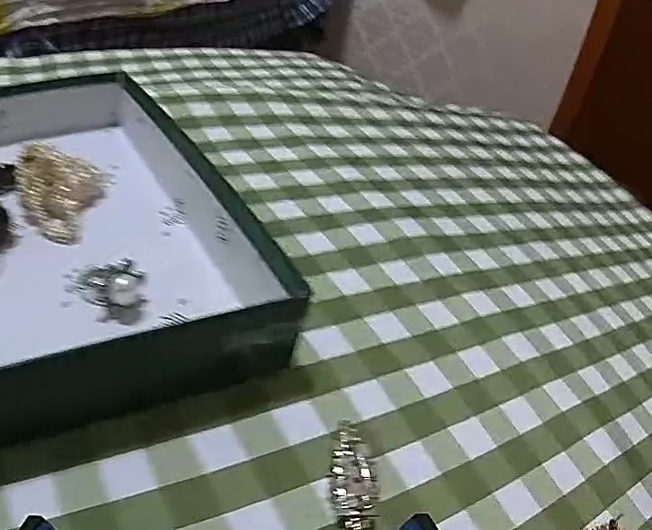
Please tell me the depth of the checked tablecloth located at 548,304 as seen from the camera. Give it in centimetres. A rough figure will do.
28 centimetres
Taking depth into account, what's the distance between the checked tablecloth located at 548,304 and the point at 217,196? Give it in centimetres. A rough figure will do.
17 centimetres
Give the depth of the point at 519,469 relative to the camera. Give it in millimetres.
185 millimetres
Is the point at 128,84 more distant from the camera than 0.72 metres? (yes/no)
no
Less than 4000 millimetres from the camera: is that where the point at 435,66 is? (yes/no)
yes
